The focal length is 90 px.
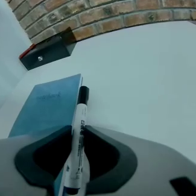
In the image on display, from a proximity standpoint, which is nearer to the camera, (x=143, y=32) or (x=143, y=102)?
(x=143, y=102)

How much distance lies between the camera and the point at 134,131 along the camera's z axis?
11.7cm

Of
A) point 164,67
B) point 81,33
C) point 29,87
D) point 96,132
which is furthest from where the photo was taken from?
point 81,33

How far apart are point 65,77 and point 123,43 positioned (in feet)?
0.658

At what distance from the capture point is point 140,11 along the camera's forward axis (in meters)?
0.264

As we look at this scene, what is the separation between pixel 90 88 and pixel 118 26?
1.104 ft

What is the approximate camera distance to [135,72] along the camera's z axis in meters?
0.169

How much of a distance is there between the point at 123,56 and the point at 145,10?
291 mm

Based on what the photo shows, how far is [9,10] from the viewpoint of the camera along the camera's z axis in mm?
180

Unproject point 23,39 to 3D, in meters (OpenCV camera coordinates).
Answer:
(-0.370, -0.290, 0.305)

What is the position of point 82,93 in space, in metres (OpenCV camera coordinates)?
(-0.023, -0.006, 0.139)

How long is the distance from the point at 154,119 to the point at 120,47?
0.210 metres

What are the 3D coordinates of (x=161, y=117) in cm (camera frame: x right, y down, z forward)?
(8.5, 2.9, 11.6)

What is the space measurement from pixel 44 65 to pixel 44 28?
202mm

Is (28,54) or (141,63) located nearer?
(141,63)

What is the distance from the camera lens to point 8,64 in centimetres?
25.6

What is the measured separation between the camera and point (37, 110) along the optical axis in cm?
15.9

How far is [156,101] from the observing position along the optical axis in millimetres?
130

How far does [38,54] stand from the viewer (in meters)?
0.278

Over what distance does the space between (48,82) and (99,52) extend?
6.79 inches

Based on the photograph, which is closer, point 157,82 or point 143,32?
point 157,82

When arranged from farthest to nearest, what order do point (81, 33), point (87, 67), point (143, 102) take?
point (81, 33) → point (87, 67) → point (143, 102)

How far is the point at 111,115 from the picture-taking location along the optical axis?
137 mm
